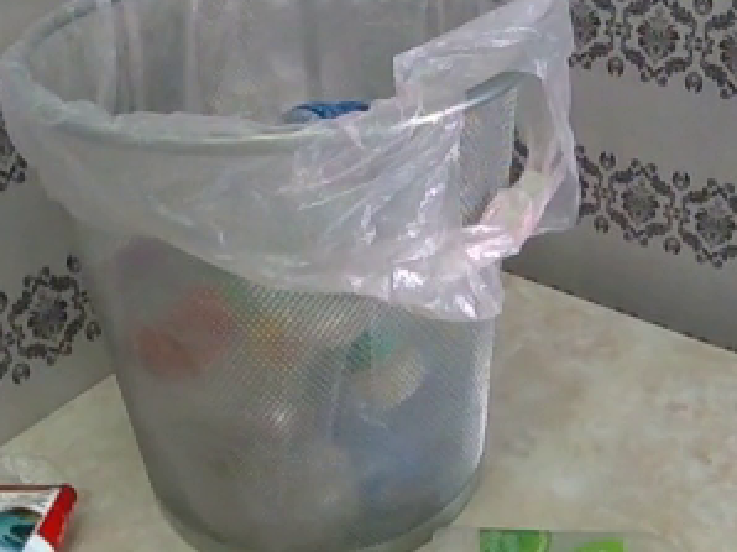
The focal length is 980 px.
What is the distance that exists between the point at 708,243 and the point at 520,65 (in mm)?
355

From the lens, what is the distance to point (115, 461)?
63.6 cm

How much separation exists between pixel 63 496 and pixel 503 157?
1.068 ft

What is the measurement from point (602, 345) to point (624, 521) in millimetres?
172

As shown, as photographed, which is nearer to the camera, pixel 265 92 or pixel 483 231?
pixel 483 231

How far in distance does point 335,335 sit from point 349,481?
0.103m

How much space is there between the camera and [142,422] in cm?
53.8

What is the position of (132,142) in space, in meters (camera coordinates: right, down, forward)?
(-0.093, -0.053, 0.385)

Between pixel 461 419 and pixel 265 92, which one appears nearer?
pixel 461 419

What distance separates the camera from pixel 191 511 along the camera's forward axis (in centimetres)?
55.3

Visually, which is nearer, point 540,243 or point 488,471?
point 488,471

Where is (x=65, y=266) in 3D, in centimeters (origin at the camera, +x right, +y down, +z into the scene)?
(-20.3, -0.7, 65.6)

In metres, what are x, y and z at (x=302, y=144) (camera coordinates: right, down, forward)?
(-0.025, -0.051, 0.375)

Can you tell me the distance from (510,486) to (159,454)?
0.213 meters

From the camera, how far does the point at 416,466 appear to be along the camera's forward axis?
535 millimetres

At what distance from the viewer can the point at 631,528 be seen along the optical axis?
56.4cm

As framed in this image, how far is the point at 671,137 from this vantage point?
2.307ft

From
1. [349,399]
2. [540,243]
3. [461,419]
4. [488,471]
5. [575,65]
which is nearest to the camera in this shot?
[349,399]

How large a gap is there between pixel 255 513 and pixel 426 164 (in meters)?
0.233

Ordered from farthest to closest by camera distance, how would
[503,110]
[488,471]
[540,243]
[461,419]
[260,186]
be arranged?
1. [540,243]
2. [488,471]
3. [461,419]
4. [503,110]
5. [260,186]

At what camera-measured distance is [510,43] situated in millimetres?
428

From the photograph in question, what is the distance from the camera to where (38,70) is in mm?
485

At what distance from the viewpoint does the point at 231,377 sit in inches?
18.53
